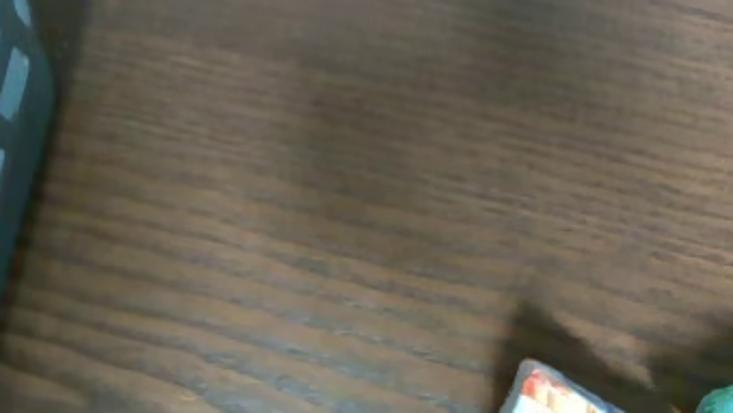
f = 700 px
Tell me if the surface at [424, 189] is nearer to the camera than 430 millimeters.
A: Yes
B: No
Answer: A
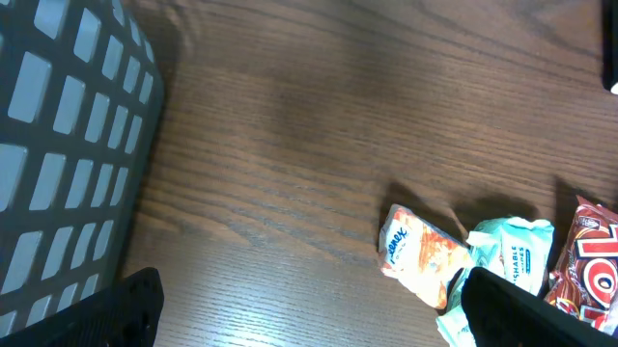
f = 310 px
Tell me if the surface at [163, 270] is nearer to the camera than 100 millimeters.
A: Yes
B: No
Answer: B
